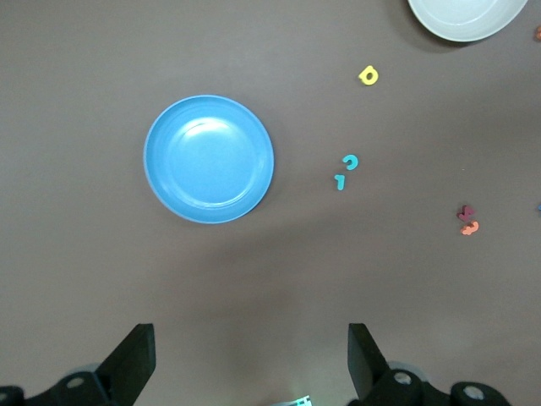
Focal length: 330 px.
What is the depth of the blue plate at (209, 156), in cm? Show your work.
Real size ≈ 19.8 cm
Edges: (144, 159), (273, 159)
Size in pixels = 273 - 144 = 129 px
Distance from the camera = focal length * real size / size in pixels = 330 * 19.8 / 129 = 50.7 cm
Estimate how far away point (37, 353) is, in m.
0.591
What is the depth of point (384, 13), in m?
0.491
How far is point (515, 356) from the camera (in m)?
0.659
